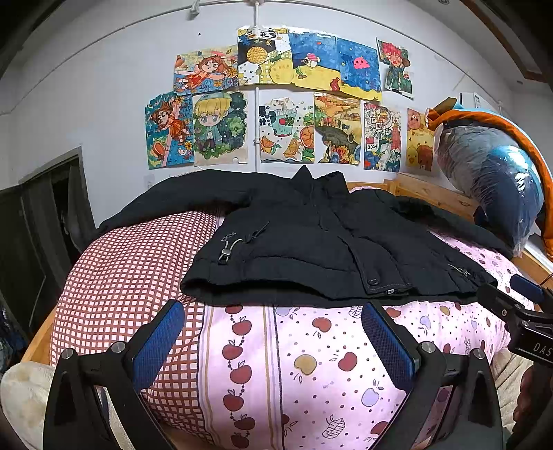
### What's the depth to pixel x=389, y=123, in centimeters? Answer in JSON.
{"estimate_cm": 90.5}

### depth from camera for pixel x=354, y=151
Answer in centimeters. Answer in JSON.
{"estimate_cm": 95.6}

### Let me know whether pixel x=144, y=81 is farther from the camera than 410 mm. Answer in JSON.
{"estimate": true}

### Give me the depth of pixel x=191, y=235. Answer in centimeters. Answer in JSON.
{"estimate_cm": 37.5}

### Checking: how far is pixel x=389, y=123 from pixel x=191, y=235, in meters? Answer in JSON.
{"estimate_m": 1.117}

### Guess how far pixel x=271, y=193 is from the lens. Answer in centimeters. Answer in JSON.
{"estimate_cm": 61.5}

